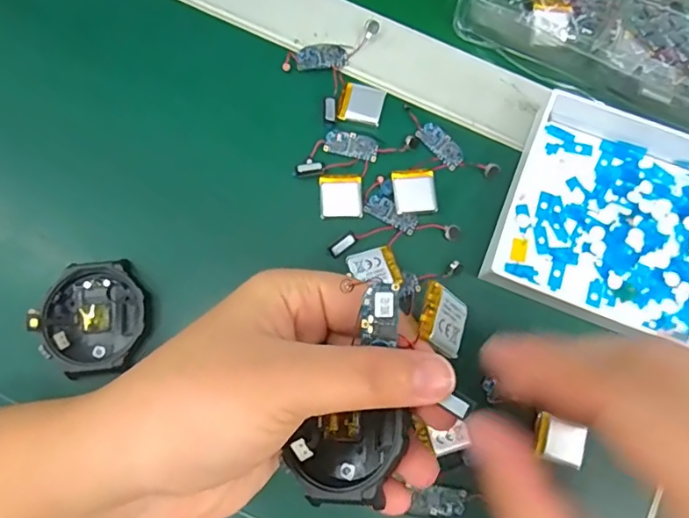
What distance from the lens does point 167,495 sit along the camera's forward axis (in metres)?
0.162

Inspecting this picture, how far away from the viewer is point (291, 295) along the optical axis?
7.42 inches

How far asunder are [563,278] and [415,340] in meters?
0.120

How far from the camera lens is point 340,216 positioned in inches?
10.43

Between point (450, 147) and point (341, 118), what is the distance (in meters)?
0.060

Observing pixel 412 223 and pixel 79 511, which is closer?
pixel 79 511

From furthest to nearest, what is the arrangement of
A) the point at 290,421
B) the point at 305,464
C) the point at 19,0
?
1. the point at 19,0
2. the point at 305,464
3. the point at 290,421

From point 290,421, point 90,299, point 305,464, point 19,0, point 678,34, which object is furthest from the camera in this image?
point 19,0

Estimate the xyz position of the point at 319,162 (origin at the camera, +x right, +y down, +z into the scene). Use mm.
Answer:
(-13, -50, 272)

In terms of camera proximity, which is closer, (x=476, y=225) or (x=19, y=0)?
(x=476, y=225)

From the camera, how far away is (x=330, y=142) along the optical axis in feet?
0.899

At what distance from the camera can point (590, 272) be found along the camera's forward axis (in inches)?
10.33

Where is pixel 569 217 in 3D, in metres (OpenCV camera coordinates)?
(0.115, -0.021, 0.268)

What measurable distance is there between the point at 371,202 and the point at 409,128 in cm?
4.6

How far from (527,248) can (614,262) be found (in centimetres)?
4.3

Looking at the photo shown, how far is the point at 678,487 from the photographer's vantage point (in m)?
0.116

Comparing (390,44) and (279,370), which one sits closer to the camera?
(279,370)

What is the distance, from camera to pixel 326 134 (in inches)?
10.81

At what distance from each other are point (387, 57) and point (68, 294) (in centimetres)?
20.5

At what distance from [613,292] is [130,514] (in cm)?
23.1

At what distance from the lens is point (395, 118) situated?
27.9 centimetres

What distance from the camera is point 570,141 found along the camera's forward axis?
0.276 metres

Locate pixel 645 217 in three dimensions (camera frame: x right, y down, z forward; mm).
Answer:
(152, -21, 265)
